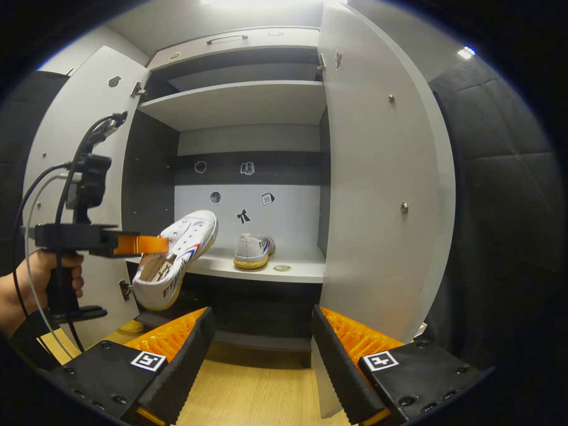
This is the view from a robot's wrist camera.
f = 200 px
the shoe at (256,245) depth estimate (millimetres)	395
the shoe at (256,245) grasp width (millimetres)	73
